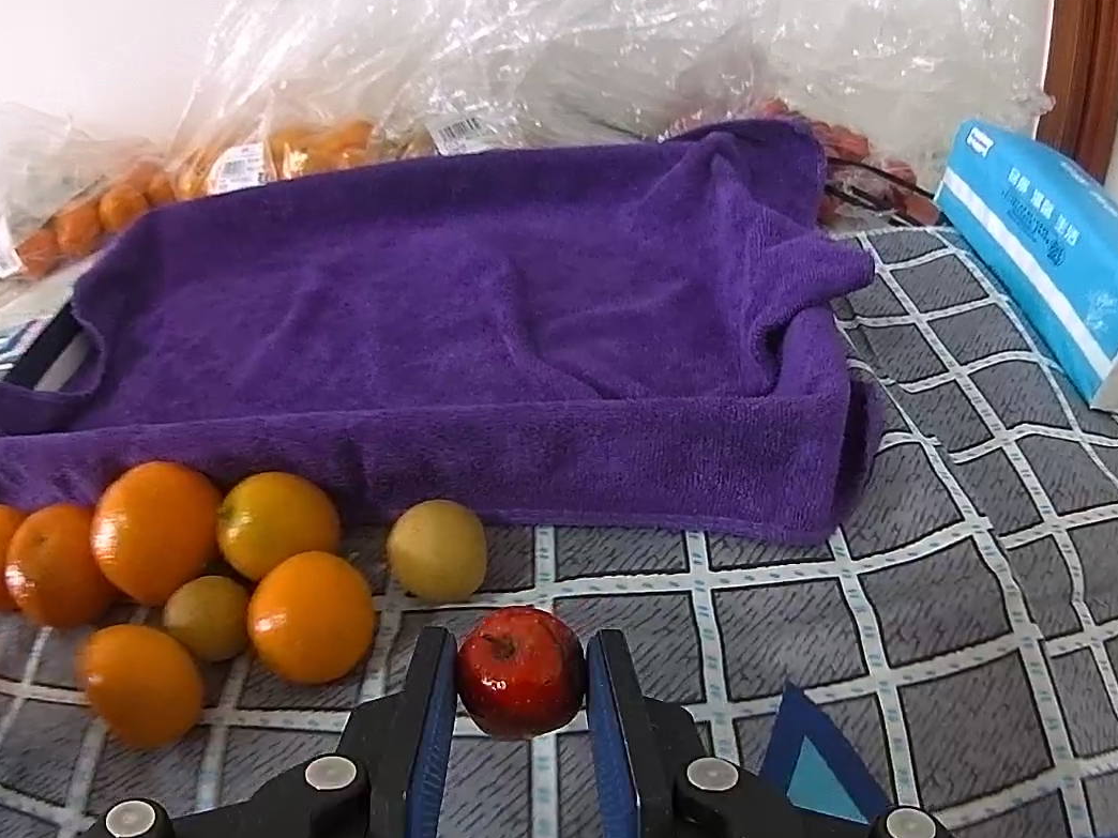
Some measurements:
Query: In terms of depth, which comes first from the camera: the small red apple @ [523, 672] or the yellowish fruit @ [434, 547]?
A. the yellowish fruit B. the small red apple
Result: B. the small red apple
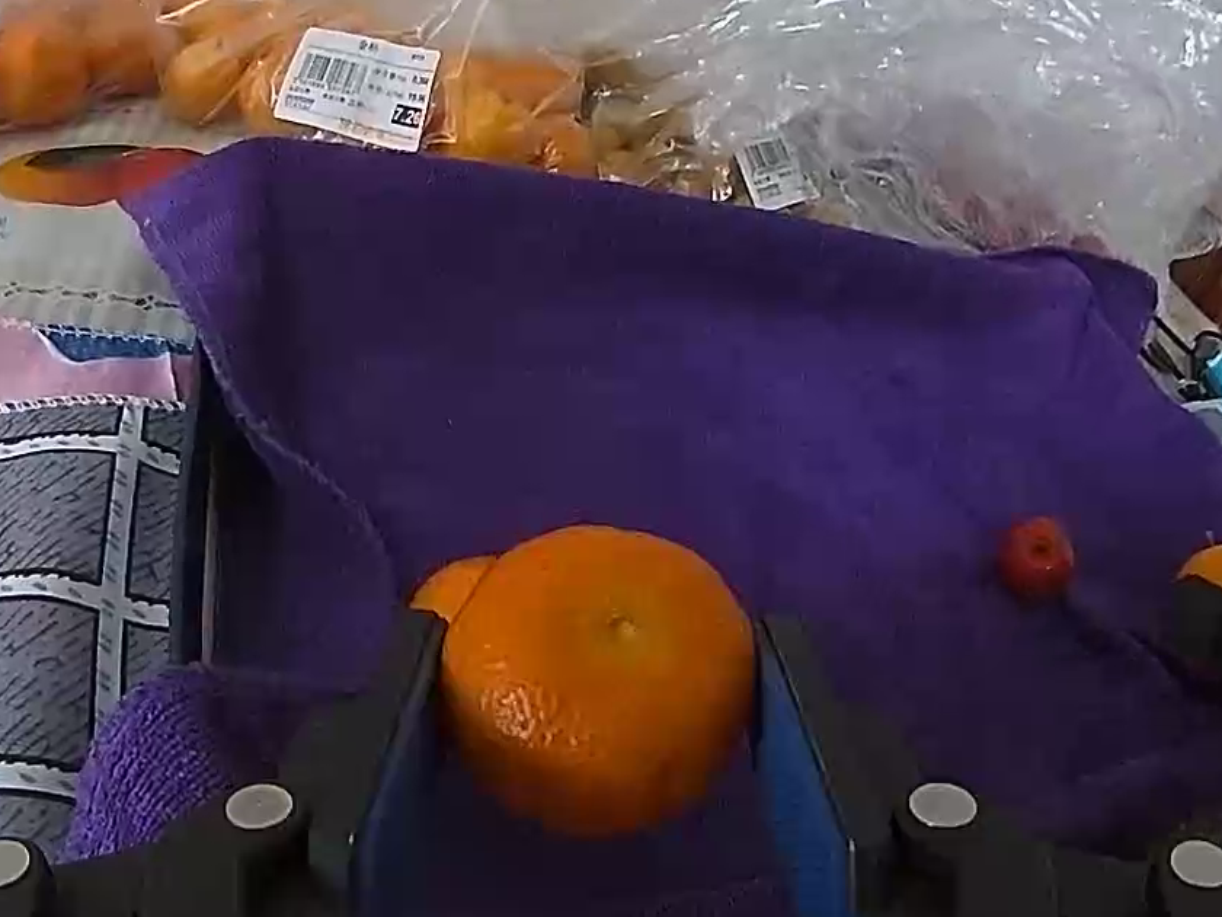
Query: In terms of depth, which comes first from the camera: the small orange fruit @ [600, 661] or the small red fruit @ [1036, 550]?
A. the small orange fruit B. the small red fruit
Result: A. the small orange fruit
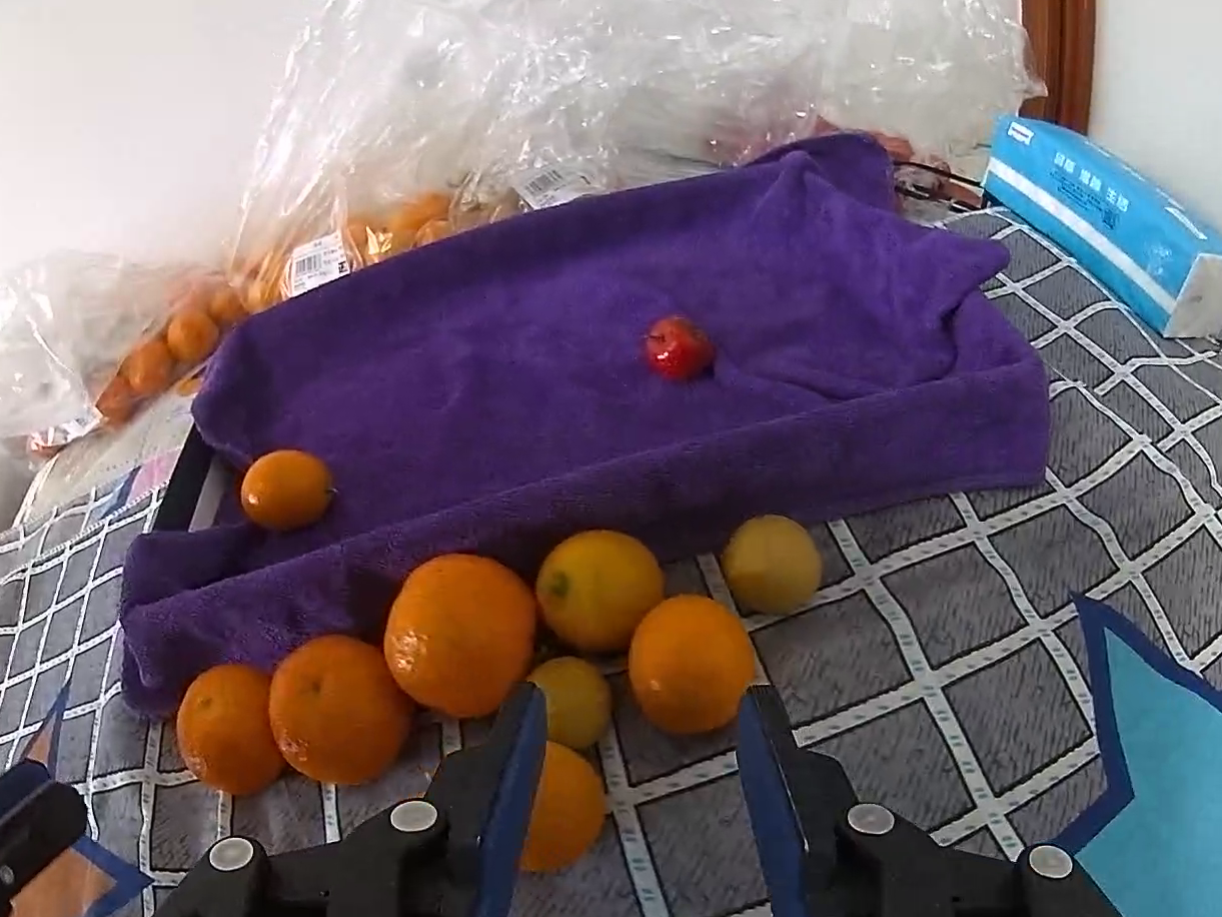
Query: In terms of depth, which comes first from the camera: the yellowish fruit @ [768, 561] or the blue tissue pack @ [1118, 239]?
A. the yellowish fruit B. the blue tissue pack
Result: A. the yellowish fruit
